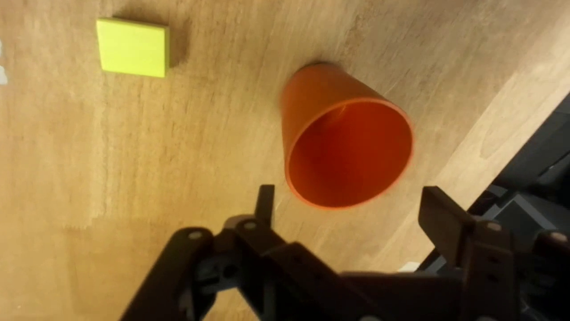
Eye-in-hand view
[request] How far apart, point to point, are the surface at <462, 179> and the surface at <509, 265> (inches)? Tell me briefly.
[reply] Somewhere around 10.8 inches.
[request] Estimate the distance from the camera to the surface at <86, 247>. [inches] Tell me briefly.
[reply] The depth is 12.0 inches.
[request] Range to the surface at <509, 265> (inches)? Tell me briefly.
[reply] 3.6 inches from the camera.
